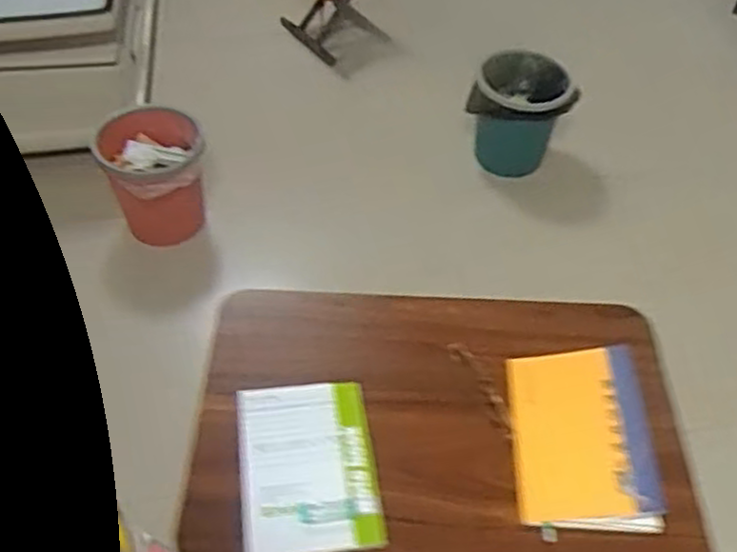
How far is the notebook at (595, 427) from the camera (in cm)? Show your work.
Edges: (585, 349), (585, 530)
True span ≈ 20.0 cm
Apparent span = 530 − 349 = 181 px
Focal length ≈ 760 px
Distance from the camera = focal length × true span ÷ apparent span = 760 × 20.0 ÷ 181 = 84.0 cm
